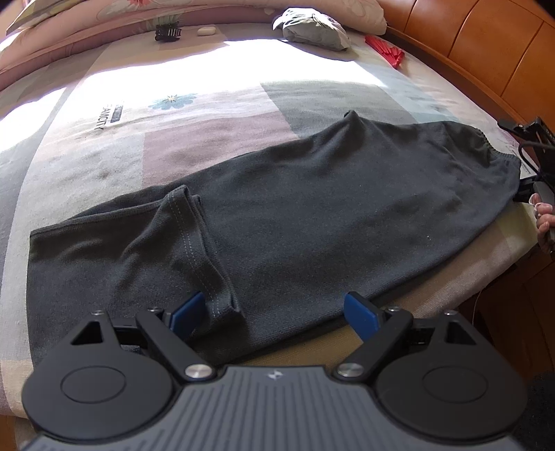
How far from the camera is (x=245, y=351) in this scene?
0.15 meters

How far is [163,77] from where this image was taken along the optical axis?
0.35 m

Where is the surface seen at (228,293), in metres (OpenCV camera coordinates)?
(-0.029, 0.036, 0.155)

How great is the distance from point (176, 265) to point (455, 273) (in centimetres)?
25.0

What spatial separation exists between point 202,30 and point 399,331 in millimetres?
776

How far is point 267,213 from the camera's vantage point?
20.2cm

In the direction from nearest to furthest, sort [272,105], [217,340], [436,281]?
[217,340] < [436,281] < [272,105]

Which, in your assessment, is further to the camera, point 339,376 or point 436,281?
point 436,281

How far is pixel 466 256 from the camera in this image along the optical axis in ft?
0.72

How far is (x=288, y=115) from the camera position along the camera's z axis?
308mm

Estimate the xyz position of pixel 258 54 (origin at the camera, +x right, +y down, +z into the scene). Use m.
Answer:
(-0.034, -0.374, 0.443)

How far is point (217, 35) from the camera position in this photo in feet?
1.73

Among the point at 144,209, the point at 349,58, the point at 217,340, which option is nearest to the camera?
the point at 217,340

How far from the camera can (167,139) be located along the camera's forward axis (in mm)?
259

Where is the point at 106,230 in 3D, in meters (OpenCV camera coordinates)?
(-0.129, -0.003, 0.169)

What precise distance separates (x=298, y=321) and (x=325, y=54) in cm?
58.6

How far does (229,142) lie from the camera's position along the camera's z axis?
0.27m

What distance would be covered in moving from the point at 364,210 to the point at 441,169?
0.562 feet

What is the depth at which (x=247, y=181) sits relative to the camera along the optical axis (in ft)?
0.70

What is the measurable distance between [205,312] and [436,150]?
0.36 metres

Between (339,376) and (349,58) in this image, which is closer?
(339,376)

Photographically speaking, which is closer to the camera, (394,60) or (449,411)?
(449,411)

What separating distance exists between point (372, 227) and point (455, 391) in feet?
0.59
